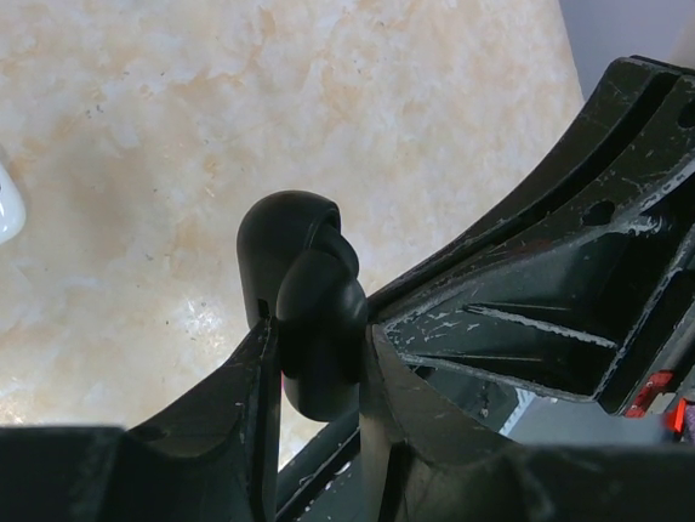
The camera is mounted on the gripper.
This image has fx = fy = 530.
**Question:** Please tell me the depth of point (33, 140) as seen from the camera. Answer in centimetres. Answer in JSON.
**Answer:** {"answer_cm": 26.7}

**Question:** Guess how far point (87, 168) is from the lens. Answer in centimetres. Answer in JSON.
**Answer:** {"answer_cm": 28.5}

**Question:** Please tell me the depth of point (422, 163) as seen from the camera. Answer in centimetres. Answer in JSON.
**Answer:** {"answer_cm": 47.2}

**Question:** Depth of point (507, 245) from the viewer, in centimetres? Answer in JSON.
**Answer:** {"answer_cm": 16.0}

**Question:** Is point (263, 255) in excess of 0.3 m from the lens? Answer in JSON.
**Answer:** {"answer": false}

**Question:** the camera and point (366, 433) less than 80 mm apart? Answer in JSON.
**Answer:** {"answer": false}

